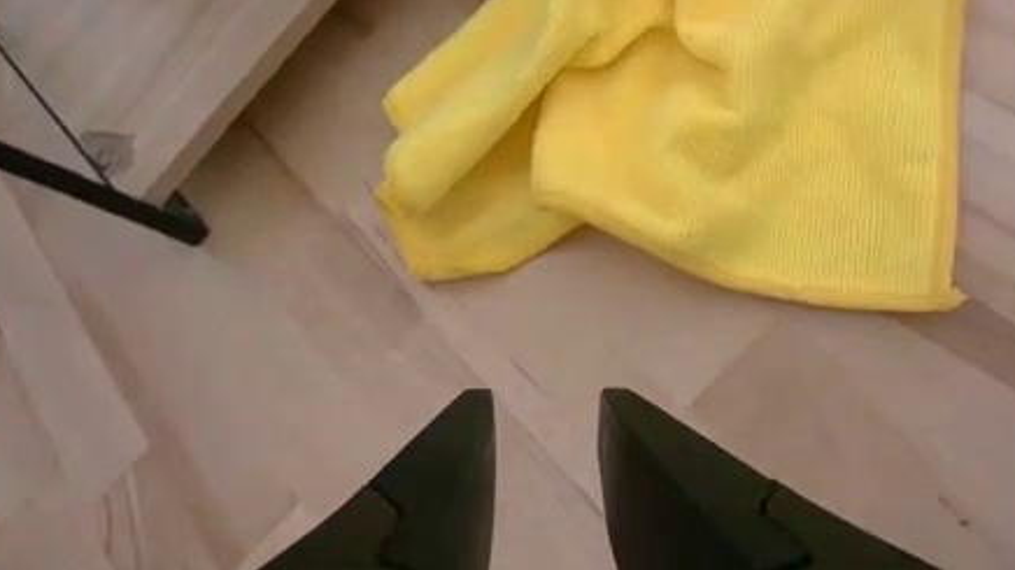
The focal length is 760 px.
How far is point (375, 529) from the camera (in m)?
0.065
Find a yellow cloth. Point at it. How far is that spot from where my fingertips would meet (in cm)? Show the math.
Where the fingertips would meet: at (565, 418), depth: about 10.9 cm
Yellow cloth: at (748, 75), depth: about 25.9 cm
Ahead = object depth - fingertip depth = 25.9 - 10.9 = 15.0 cm
Right of the fingertips: about 7.8 cm
Down from the fingertips: about -9.2 cm
Total distance = sqrt(ahead^2 + right^2 + down^2) = sqrt(15.0^2 + 7.8^2 + (-9.2)^2) = 19.2 cm
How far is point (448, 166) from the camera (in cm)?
27.7
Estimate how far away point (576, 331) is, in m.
0.291
